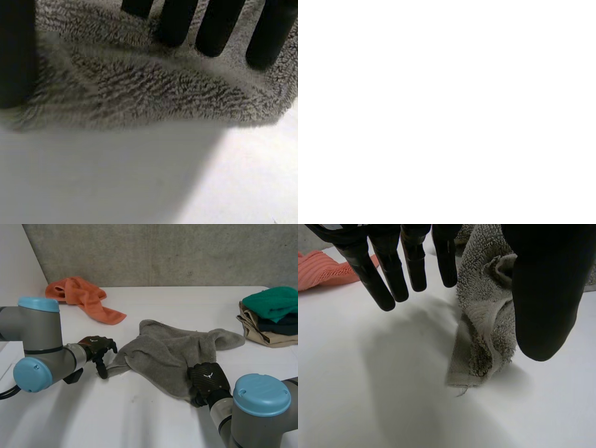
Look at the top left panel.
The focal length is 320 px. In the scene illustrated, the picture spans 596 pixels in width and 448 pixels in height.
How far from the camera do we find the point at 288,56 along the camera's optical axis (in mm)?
180

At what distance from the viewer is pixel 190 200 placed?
4.97 inches

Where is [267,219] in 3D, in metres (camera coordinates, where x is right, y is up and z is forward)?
(0.049, -0.044, 0.134)

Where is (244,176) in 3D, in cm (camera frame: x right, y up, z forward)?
(4.3, -2.9, 14.3)

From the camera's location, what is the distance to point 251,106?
0.540 feet

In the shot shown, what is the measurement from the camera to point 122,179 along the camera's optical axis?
121mm

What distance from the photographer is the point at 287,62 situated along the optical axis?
0.179 metres

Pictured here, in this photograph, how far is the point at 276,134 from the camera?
17.2 centimetres

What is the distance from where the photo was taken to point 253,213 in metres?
0.133

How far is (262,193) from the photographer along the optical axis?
141 mm

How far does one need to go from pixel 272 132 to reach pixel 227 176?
0.164ft

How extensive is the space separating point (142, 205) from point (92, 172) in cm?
2.2

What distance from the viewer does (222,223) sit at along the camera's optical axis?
124 millimetres

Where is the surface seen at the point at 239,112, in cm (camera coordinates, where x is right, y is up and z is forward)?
(4.6, 0.0, 16.3)
